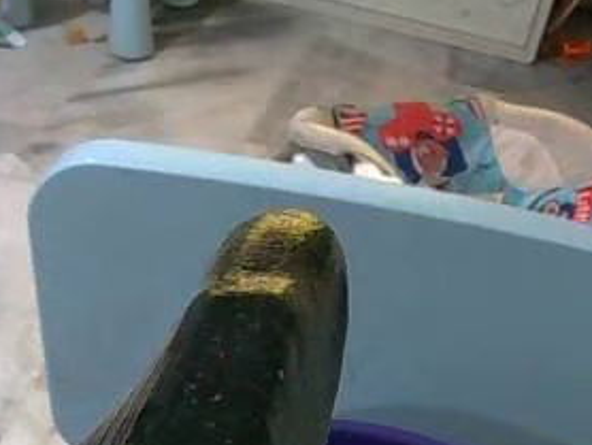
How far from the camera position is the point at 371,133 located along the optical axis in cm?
123.4

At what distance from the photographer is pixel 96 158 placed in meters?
0.410

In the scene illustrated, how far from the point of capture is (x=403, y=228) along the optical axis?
40.0cm

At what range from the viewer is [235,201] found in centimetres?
40.5

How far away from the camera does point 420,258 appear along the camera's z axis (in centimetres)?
40.6

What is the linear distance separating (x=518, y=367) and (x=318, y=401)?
366 millimetres

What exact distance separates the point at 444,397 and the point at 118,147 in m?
0.202

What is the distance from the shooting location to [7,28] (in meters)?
1.633

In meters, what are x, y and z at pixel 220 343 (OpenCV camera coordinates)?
(-0.006, 0.010, 0.072)

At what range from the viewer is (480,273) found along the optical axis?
40.6cm

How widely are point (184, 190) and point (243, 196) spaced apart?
1.07 inches

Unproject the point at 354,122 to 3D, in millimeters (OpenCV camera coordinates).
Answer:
(86, -145, 1237)

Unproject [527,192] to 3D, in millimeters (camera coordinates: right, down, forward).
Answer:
(322, -42, 1168)

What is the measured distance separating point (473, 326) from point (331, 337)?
342mm

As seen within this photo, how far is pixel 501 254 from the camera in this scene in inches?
15.74

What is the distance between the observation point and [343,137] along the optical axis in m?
1.074
